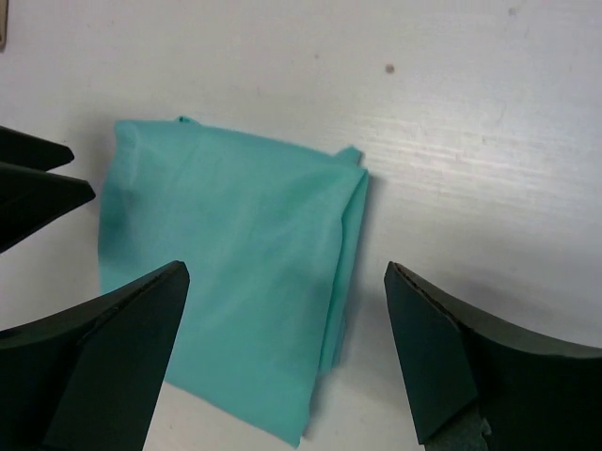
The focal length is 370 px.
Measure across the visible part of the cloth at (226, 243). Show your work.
Real span ≈ 21.5 cm
Edge pixels: (199, 396), (246, 134)
Span in pixels = sqrt((246 - 199)^2 + (396 - 134)^2) = 266 px
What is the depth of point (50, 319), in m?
0.088
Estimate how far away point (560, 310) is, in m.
0.206
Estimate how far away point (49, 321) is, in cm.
8.6
